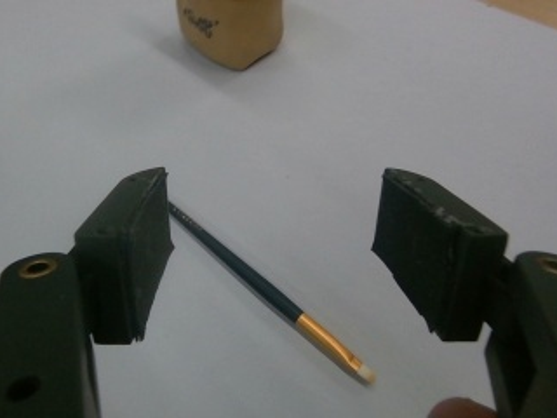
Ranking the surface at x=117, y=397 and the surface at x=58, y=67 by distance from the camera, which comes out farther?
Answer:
the surface at x=58, y=67
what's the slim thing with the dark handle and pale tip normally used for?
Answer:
It's used for applying paint or makeup.
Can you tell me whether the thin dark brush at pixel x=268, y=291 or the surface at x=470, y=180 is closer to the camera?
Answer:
the thin dark brush at pixel x=268, y=291
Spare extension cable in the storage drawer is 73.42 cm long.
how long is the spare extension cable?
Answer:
The spare extension cable is 73.42 cm long.
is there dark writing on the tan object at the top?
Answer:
Yes, some dark marking
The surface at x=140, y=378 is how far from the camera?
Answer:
roughly 16.9 centimetres
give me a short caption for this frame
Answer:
Slim brush between two black gripper jaws
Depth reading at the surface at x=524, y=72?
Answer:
roughly 30.6 centimetres
